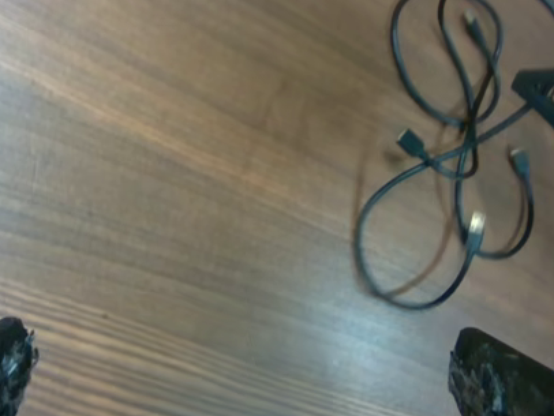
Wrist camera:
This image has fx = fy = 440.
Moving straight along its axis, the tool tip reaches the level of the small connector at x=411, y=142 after 33 centimetres.
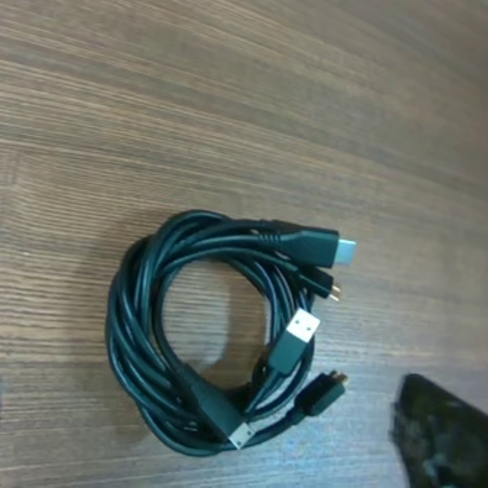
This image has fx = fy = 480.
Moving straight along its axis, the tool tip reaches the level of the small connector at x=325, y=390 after 10 centimetres.
